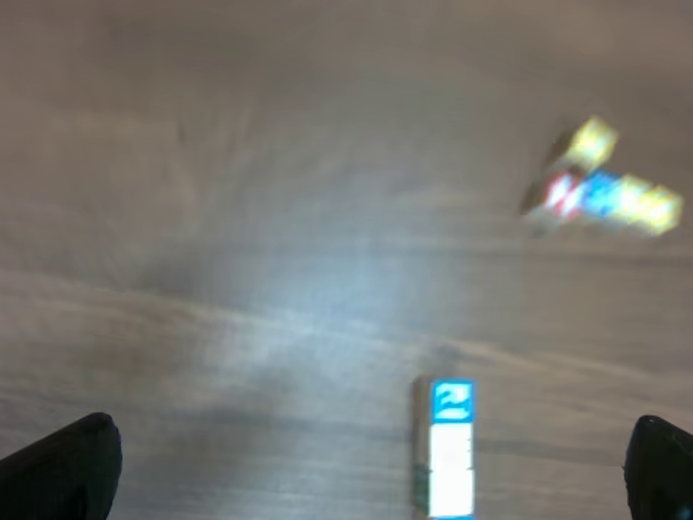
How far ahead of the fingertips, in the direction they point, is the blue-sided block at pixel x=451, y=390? Around 19.5 cm
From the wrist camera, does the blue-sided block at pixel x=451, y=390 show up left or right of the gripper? Right
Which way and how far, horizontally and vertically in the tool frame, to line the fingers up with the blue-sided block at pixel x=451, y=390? Right by 6.0 cm / down by 15.1 cm
